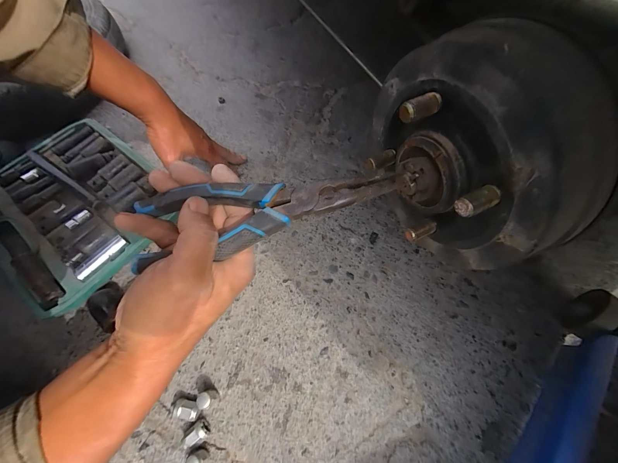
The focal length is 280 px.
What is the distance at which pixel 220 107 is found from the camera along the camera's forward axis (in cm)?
60.4

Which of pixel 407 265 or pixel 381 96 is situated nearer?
pixel 381 96

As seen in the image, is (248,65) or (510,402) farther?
(248,65)

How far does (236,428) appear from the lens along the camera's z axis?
0.344 meters

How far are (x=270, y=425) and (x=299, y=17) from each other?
2.915 ft

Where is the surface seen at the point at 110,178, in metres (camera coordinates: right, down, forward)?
(-0.337, -0.090, 0.476)

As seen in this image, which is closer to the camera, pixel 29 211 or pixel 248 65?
pixel 29 211

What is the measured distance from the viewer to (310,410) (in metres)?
0.352

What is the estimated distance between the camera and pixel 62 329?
15.93 inches

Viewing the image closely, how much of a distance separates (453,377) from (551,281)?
0.698ft

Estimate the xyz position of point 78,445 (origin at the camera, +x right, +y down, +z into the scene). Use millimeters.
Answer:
(-138, 128, 168)

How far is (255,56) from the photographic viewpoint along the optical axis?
0.685 meters

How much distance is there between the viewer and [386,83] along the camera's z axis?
22.1 centimetres

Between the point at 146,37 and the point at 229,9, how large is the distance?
9.33 inches

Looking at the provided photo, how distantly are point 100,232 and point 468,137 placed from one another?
0.491m

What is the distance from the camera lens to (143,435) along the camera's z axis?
0.341 meters

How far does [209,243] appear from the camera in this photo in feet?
0.586

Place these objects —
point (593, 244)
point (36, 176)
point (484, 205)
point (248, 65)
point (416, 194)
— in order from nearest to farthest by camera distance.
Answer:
point (484, 205) → point (416, 194) → point (593, 244) → point (36, 176) → point (248, 65)

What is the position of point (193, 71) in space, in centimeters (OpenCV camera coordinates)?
(-27.6, -38.1, 66.8)

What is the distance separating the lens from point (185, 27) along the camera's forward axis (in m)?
0.767

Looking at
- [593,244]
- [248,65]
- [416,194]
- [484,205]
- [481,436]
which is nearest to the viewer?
[484,205]

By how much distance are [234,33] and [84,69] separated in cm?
56.3

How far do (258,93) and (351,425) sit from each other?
2.087ft
